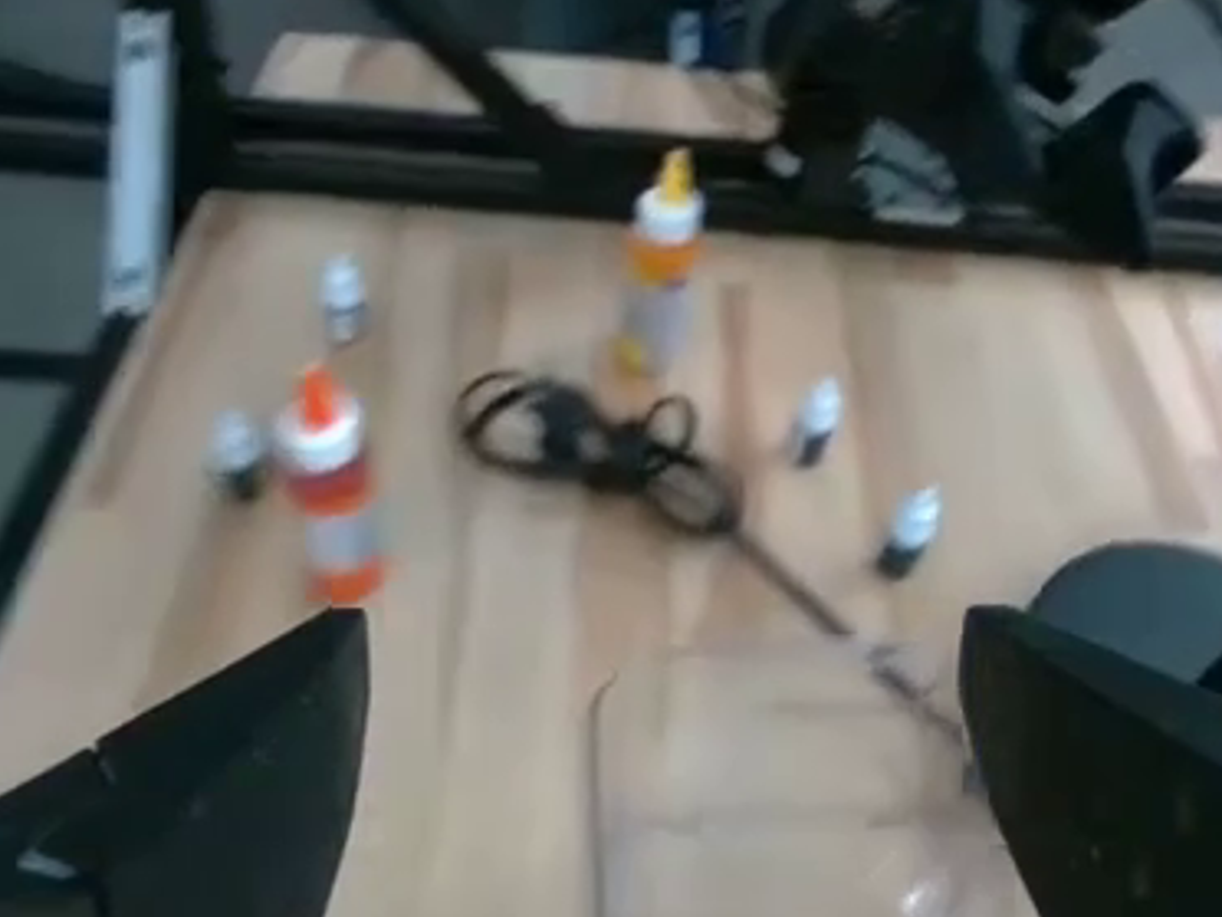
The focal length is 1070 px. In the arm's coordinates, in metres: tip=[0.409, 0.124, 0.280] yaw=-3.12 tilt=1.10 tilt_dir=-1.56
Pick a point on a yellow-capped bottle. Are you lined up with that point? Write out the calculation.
Yellow-capped bottle: at (671, 205)
Going straight down, the gripper lands: below the picture
Gap right in the picture ~ 0.027 m
Gap up in the picture ~ 0.367 m
Picture right, in the arm's axes = (cos(yaw), sin(yaw)) = (cos(-3.12), sin(-3.12)) = (-1.000, -0.022)
Picture up, in the arm's axes = (-sin(yaw), cos(yaw)) = (0.022, -1.000)
Move = gap right * picture right + gap up * picture up = 0.027 * (-1.000, -0.022) + 0.367 * (0.022, -1.000) = (-0.019, -0.368) m
Goal = tip + move = (0.409, 0.124) + (-0.019, -0.368) = (0.390, -0.244) m
Length of the move = sqrt((-0.019)**2 + (-0.368)**2) = 0.368 m
Lined up (within 0.02 m)? 0.368 >= 0.02, so no
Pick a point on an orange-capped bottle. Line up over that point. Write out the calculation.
Orange-capped bottle: at (320, 422)
Going straight down, the gripper lands: below the picture
Gap right in the picture ~ -0.107 m
Gap up in the picture ~ 0.219 m
Picture right, in the arm's axes = (cos(yaw), sin(yaw)) = (cos(-3.12), sin(-3.12)) = (-1.000, -0.022)
Picture up, in the arm's axes = (-sin(yaw), cos(yaw)) = (0.022, -1.000)
Move = gap right * picture right + gap up * picture up = -0.107 * (-1.000, -0.022) + 0.219 * (0.022, -1.000) = (0.112, -0.217) m
Goal = tip + move = (0.409, 0.124) + (0.112, -0.217) = (0.521, -0.093) m
Length of the move = sqrt(0.112**2 + (-0.217)**2) = 0.244 m
Lined up to begin with (within 0.02 m)? 0.244 >= 0.02, so no
